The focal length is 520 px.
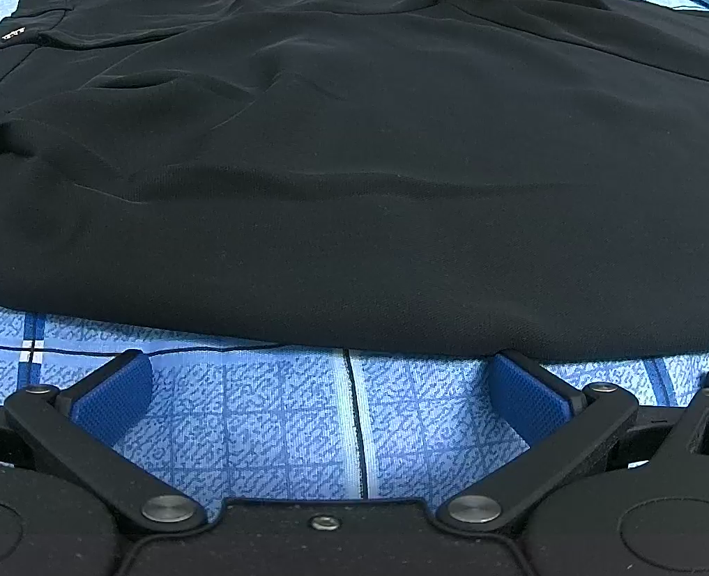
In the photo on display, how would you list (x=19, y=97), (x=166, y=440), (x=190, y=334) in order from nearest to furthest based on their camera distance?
(x=166, y=440)
(x=190, y=334)
(x=19, y=97)

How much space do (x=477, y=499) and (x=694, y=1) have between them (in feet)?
2.312

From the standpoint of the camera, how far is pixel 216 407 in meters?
0.142

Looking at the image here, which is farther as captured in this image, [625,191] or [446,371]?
[625,191]

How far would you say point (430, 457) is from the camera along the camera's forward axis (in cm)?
13.8

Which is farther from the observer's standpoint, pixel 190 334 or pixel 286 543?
pixel 190 334

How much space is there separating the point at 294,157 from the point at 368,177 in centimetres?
3.0

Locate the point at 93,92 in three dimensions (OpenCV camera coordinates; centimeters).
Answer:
(-11.7, -8.6, 20.2)

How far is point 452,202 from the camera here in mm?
183

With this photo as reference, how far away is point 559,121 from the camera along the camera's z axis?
0.221m

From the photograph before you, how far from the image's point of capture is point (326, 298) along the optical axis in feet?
0.512

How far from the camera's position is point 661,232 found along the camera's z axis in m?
0.186

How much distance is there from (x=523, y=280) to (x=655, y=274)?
0.190 ft

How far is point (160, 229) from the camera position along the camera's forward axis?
0.544 feet

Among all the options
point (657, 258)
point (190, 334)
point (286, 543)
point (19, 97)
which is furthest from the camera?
point (19, 97)

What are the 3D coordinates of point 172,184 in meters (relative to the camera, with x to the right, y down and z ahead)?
(-0.065, -0.037, 0.178)

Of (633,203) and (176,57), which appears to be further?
(176,57)

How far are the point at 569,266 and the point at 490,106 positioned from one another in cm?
9.2

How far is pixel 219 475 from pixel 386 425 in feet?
0.155

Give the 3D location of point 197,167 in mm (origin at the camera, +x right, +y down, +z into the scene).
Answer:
(-58, -44, 183)

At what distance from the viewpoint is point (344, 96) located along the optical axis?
8.67 inches

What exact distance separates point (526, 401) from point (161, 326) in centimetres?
10.7

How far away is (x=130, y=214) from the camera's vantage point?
16.8 cm
